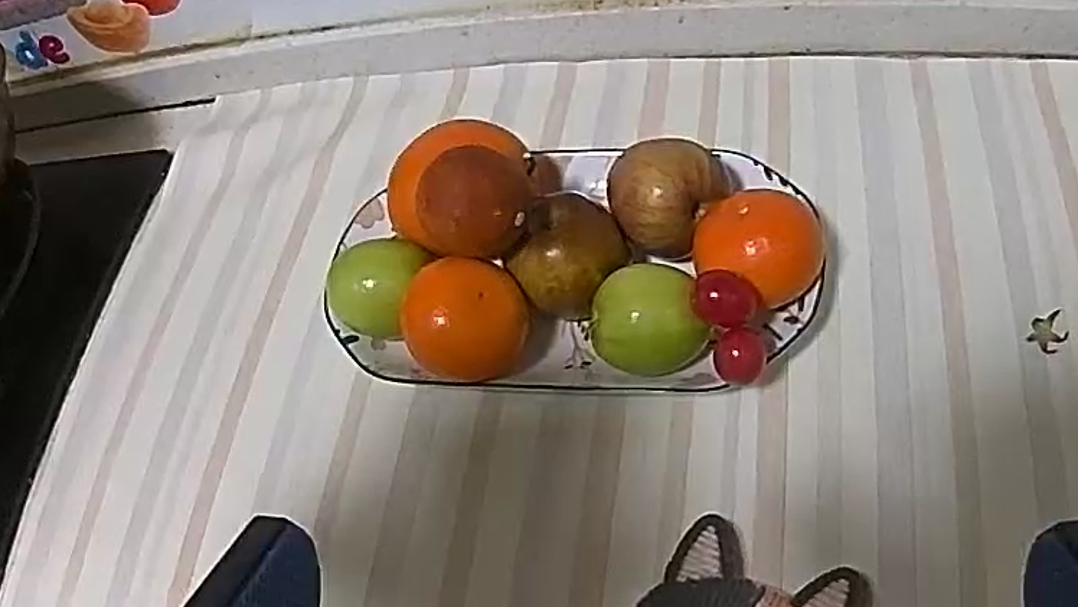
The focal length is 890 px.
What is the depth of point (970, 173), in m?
0.518
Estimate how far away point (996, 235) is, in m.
0.489
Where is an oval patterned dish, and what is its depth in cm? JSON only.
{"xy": [558, 361], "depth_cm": 46.1}
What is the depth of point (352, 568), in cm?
41.3
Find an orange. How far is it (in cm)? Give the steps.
Pixel: (765, 237)
Edges: (705, 212), (820, 271)
Size in the image = √((820 − 705)² + (271 − 212)²) = 129 px
Physical size ≈ 6.4 cm
Depth = focal length × physical size ÷ size in the image = 890 × 6.4 ÷ 129 = 44.2 cm
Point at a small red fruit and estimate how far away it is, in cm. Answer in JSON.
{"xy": [727, 302], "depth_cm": 41.0}
